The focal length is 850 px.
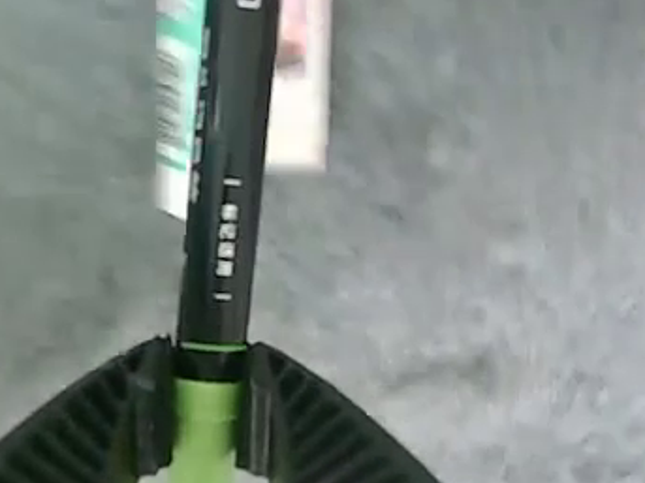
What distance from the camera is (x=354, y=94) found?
21.9 cm

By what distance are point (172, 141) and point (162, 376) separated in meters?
0.103

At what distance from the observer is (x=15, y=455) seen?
10.0 centimetres

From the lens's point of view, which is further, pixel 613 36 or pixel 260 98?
pixel 613 36

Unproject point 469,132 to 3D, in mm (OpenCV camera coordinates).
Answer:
(39, -29, 227)

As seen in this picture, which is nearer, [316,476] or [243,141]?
[316,476]

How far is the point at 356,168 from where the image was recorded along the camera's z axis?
227 millimetres

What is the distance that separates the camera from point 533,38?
21.8 centimetres

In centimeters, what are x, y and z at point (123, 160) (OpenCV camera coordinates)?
(-5.2, -2.1, 21.9)

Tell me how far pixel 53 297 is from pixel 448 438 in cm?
12.7

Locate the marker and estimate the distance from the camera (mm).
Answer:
[224, 123], 128 mm

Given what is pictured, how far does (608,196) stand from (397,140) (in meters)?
0.061

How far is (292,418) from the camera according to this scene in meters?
0.117

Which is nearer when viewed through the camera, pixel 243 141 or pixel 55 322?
pixel 243 141

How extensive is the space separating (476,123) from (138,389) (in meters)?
0.137

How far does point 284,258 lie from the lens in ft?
0.773

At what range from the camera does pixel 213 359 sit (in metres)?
0.133

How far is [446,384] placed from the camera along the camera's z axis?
0.258m
